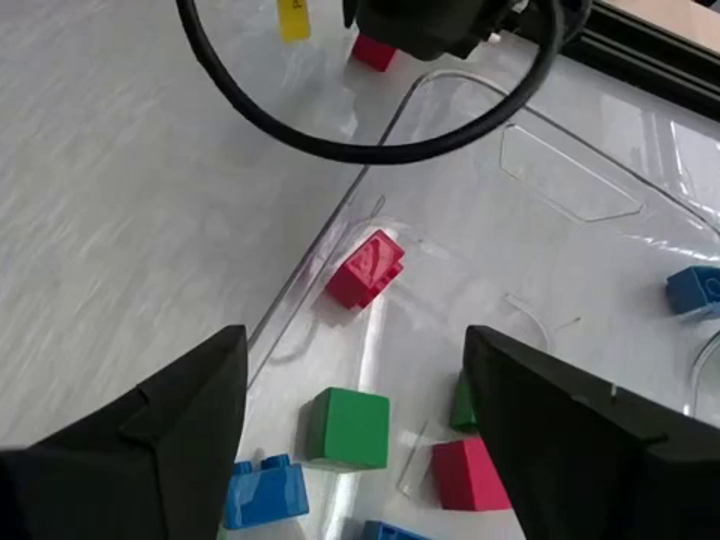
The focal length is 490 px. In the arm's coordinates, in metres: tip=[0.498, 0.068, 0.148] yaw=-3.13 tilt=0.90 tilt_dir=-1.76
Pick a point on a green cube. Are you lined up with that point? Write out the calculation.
Green cube: at (350, 422)
Going straight down, the gripper lands at: (256, 454)
Error right in the image ≈ 0.038 m
Error up in the image ≈ 0.012 m
Image right, in the arm's axes = (cos(yaw), sin(yaw)) = (cos(-3.13), sin(-3.13)) = (-1.000, -0.012)
Image up, in the arm's axes = (-sin(yaw), cos(yaw)) = (0.012, -1.000)
Move = error right * image right + error up * image up = 0.038 * (-1.000, -0.012) + 0.012 * (0.012, -1.000) = (-0.038, -0.012) m
Target = tip + move = (0.498, 0.068) + (-0.038, -0.012) = (0.460, 0.056) m
Length of the move = sqrt((-0.038)^2 + (-0.012)^2) = 0.040 m
Lined up (within 0.02 m)? 0.040 >= 0.02, so no
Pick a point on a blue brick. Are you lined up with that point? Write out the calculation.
Blue brick: at (699, 291)
Going straight down, the gripper lands at: (256, 454)
Error right in the image ≈ 0.283 m
Error up in the image ≈ 0.108 m
Image right, in the arm's axes = (cos(yaw), sin(yaw)) = (cos(-3.13), sin(-3.13)) = (-1.000, -0.012)
Image up, in the arm's axes = (-sin(yaw), cos(yaw)) = (0.012, -1.000)
Move = error right * image right + error up * image up = 0.283 * (-1.000, -0.012) + 0.108 * (0.012, -1.000) = (-0.282, -0.111) m
Target = tip + move = (0.498, 0.068) + (-0.282, -0.111) = (0.216, -0.043) m
Length of the move = sqrt((-0.282)^2 + (-0.111)^2) = 0.303 m
Lined up (within 0.02 m)? 0.303 >= 0.02, so no
